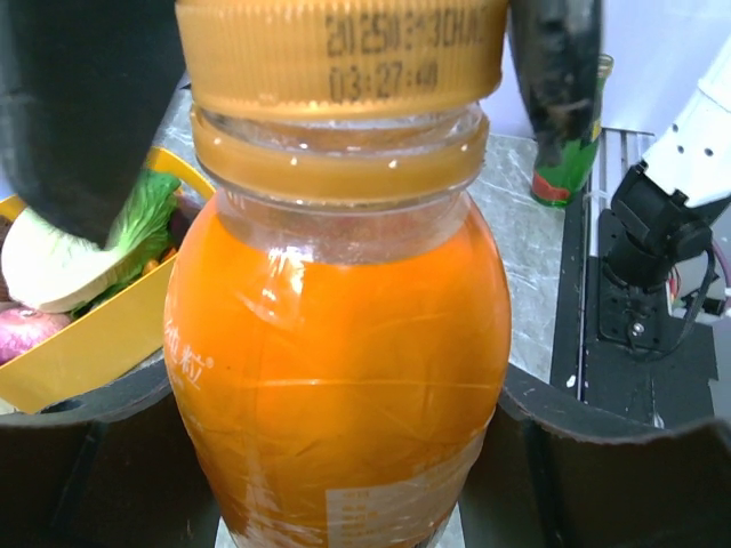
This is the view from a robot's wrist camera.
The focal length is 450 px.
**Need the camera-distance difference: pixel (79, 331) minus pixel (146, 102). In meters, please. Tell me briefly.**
Depth difference is 0.306 meters.

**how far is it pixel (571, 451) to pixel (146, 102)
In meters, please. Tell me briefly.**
About 0.084 meters.

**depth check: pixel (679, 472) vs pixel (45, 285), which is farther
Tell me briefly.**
Pixel (45, 285) lies farther out.

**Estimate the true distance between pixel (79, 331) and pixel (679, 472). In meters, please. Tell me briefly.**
Somewhere around 0.437 meters.

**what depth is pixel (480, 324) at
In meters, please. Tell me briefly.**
Close to 0.071 meters.

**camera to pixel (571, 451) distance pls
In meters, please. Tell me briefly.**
That's 0.059 meters.

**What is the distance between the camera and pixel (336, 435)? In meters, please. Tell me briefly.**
I'd estimate 0.065 meters.

